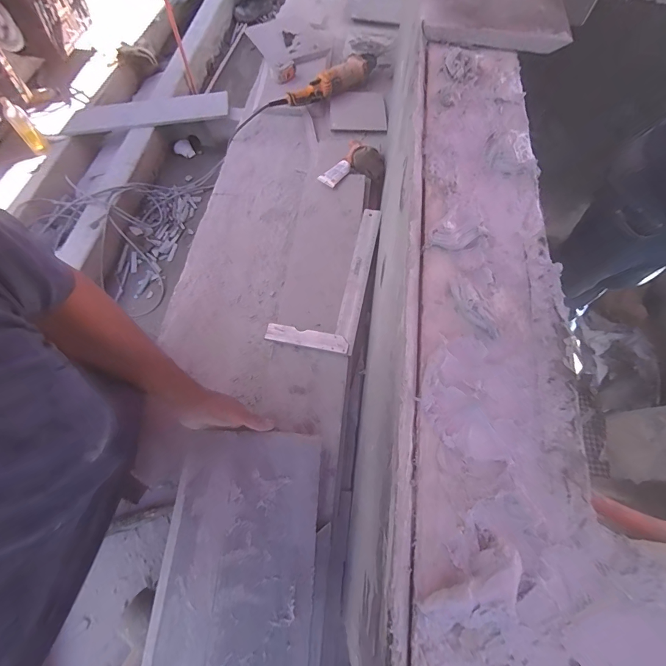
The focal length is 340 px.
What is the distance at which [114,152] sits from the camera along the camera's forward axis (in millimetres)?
1966

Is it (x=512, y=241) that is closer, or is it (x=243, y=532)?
(x=512, y=241)

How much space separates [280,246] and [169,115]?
5.572 feet

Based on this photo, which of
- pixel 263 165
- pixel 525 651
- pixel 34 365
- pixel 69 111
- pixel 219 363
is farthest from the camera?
pixel 69 111

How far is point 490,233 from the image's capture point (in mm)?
362

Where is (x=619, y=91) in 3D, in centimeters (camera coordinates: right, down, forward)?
(86.2, -72.6, 102.6)

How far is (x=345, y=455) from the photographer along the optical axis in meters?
0.583

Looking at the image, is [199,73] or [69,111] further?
[199,73]

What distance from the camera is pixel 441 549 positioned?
0.803 feet

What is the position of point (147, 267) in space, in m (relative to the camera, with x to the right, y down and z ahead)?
(-0.964, -0.340, 1.771)

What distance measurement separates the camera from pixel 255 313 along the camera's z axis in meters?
0.764

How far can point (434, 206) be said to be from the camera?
15.03 inches

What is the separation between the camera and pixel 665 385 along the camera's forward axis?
4.507 ft

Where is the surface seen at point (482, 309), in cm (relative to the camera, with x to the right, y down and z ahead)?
(13.4, -2.1, 30.6)

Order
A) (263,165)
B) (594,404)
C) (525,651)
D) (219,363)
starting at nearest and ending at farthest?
(525,651), (219,363), (263,165), (594,404)

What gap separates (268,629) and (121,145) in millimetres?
2384

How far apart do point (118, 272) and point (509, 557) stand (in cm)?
198.9

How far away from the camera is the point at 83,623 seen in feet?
1.723

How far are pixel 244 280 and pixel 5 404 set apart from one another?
26.02 inches

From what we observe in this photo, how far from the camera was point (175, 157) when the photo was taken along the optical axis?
2.098m

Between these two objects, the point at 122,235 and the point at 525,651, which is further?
the point at 122,235

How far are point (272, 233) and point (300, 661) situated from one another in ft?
2.633
